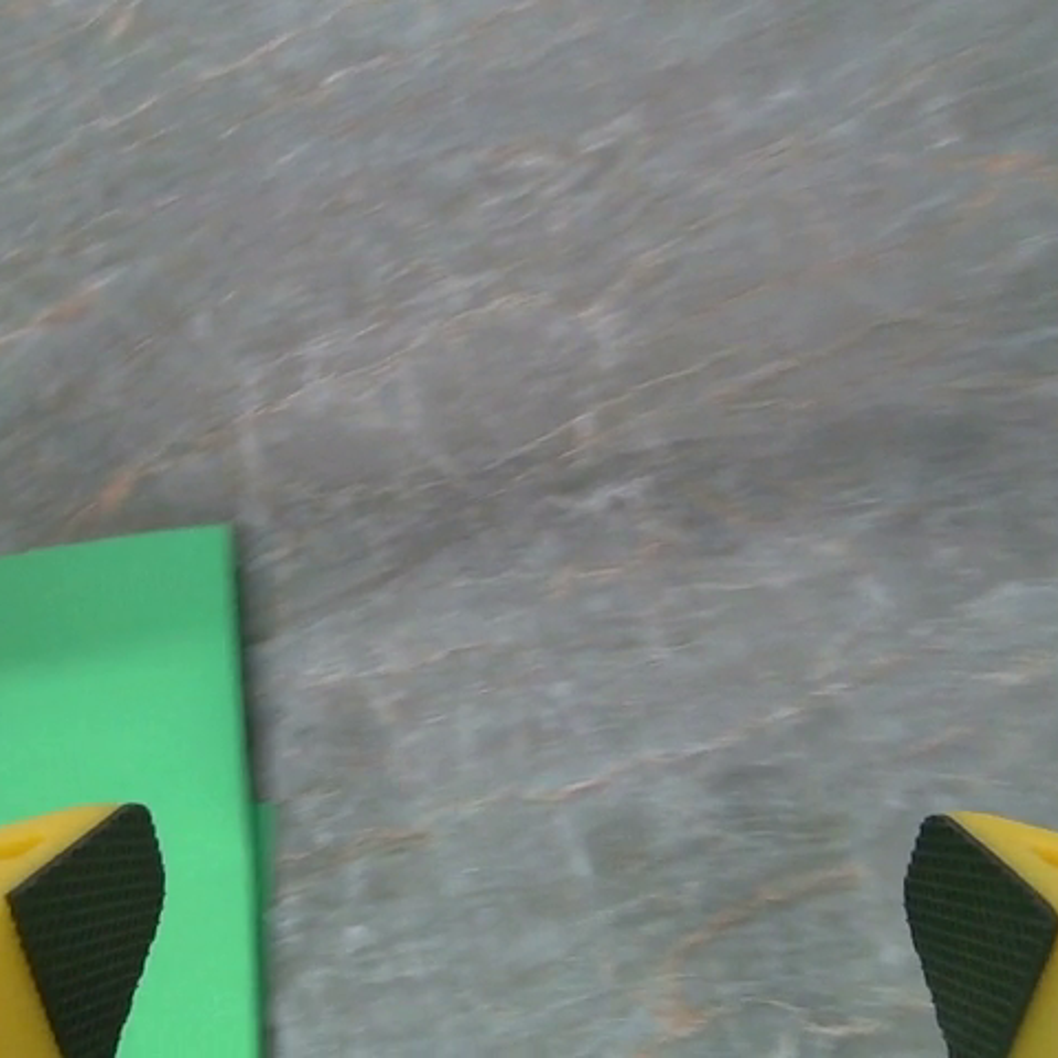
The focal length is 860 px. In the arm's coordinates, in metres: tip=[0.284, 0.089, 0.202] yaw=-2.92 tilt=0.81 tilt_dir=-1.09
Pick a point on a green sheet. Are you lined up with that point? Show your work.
Green sheet: pixel (109, 695)
Going straight down, the gripper lands at: (688, 820)
Error right in the image ≈ -0.199 m
Error up in the image ≈ 0.041 m
Image right, in the arm's axes = (cos(yaw), sin(yaw)) = (cos(-2.92), sin(-2.92)) = (-0.976, -0.220)
Image up, in the arm's axes = (-sin(yaw), cos(yaw)) = (0.220, -0.976)
Move = error right × image right + error up × image up = -0.199 × (-0.976, -0.220) + 0.041 × (0.220, -0.976) = (0.203, 0.004) m
Goal = tip + move = (0.284, 0.089) + (0.203, 0.004) = (0.487, 0.093) m
Distance to move = √(0.203² + 0.004²) = 0.203 m
Lined up (within 0.02 m)? 0.203 ≥ 0.02, so no
